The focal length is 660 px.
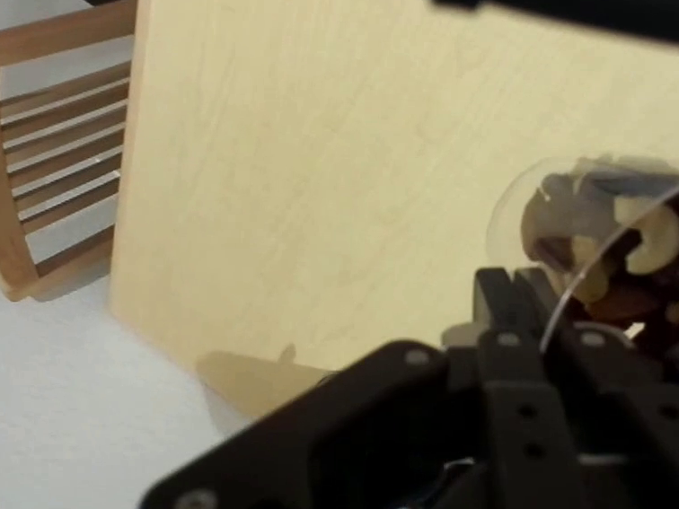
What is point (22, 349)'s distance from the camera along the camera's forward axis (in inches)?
42.36

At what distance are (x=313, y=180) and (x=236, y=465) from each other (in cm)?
70.0

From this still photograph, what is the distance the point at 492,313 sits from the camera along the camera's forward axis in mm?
141

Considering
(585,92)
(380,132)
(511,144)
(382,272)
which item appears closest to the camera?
(585,92)

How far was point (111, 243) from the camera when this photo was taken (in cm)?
108.2

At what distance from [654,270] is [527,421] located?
8.1 cm

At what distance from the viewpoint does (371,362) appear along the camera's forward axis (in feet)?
0.394

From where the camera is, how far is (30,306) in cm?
112.8

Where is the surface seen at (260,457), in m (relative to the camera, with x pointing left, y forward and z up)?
(0.011, 0.096, -0.029)

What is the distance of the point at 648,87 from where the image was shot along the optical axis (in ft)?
1.725

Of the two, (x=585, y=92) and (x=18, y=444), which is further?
(x=18, y=444)

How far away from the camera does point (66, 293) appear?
1167 mm

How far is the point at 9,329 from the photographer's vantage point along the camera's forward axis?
42.90 inches

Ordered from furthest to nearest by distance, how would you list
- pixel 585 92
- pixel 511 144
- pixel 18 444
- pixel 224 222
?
pixel 18 444 > pixel 224 222 > pixel 511 144 > pixel 585 92

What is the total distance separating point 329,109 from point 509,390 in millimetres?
641

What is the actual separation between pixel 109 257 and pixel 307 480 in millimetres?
1057

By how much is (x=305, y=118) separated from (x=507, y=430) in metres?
0.674

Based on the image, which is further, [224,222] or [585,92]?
[224,222]

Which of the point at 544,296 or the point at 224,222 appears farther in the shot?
the point at 224,222

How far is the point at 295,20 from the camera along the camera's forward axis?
677mm

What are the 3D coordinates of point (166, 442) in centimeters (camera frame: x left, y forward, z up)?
(27.0, 107.1, -29.7)

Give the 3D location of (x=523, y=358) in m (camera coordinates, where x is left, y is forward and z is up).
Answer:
(-0.034, 0.120, -0.019)

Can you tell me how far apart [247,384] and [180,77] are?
1.724 feet
